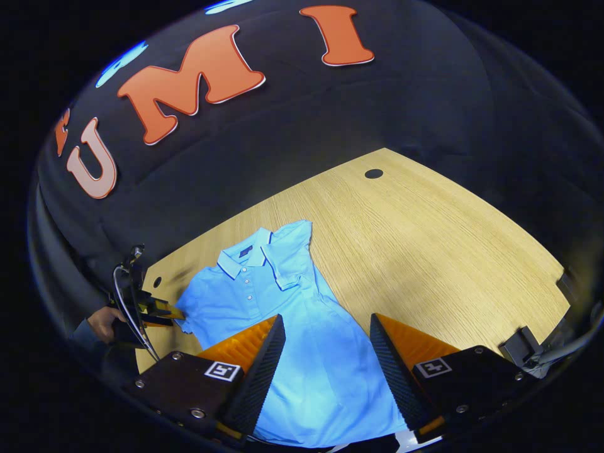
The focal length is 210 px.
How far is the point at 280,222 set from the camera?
1.685ft

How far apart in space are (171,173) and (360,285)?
22.38 inches

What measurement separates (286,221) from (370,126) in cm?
40.3

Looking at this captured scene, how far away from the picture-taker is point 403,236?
333 mm

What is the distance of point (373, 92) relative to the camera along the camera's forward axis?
1.377ft

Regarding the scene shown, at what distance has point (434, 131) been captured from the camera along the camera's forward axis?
1.577 feet

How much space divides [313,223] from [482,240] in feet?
1.176

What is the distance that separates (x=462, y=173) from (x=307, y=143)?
0.553 metres

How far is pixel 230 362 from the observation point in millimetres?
78

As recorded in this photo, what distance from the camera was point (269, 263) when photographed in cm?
40.5

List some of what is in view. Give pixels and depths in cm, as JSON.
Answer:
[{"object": "desk", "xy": [434, 251], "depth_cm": 28.2}, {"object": "whole shirt", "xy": [301, 352], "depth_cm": 24.5}]

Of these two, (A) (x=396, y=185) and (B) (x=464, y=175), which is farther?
(B) (x=464, y=175)

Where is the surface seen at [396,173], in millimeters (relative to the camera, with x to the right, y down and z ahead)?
(250, -165, 482)

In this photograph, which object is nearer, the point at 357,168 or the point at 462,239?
the point at 462,239

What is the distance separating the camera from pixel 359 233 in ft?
1.249

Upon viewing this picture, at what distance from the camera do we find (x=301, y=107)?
432 mm

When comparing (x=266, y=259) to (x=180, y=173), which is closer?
(x=266, y=259)

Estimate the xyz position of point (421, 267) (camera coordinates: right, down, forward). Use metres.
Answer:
(0.188, 0.074, 0.274)
